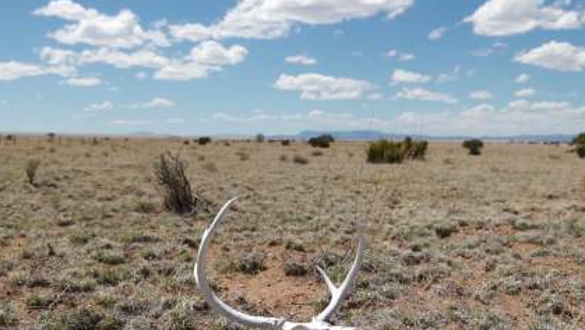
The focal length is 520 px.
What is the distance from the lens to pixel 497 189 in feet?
52.9

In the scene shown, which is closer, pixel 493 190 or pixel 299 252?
pixel 299 252

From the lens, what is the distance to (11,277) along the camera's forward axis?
20.8 feet

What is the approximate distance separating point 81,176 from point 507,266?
15.7 meters

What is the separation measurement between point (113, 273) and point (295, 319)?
272cm

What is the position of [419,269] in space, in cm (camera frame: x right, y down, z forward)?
(169, 138, 672)

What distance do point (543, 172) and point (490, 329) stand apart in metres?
20.5

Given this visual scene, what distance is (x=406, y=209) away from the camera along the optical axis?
1174 centimetres

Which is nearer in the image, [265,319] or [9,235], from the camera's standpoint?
[265,319]

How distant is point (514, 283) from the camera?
236 inches

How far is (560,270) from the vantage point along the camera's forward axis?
665cm

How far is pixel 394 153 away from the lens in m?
26.2

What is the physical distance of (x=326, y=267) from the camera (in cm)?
661

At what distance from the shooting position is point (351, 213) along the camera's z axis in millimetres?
11211

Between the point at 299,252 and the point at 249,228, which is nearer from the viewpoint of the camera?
the point at 299,252

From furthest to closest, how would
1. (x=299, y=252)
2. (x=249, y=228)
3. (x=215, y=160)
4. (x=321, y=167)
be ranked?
(x=215, y=160)
(x=321, y=167)
(x=249, y=228)
(x=299, y=252)

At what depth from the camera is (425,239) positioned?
8509 millimetres

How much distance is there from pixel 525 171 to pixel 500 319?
20301 mm

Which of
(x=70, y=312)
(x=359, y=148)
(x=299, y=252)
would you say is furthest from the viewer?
(x=359, y=148)

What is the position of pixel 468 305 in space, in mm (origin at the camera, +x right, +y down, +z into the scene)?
(1913, 1525, 5426)

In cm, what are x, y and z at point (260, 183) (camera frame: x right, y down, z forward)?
(-102, 64, 1726)

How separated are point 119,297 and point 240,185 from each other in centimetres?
1103

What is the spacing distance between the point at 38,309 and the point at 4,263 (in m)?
1.85
